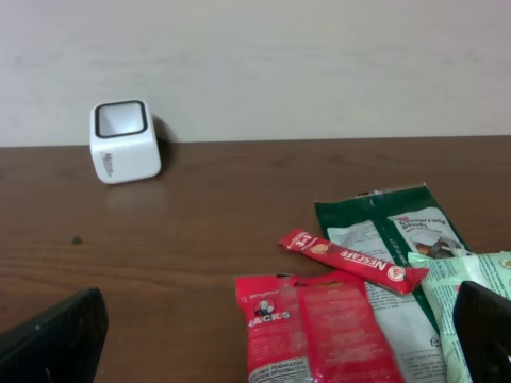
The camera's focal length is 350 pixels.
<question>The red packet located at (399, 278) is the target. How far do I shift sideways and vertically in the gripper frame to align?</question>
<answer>right: 10.3 centimetres / down: 11.4 centimetres</answer>
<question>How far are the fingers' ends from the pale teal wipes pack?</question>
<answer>approx. 24.5 centimetres</answer>
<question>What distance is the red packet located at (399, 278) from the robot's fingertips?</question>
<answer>approx. 22.0 centimetres</answer>
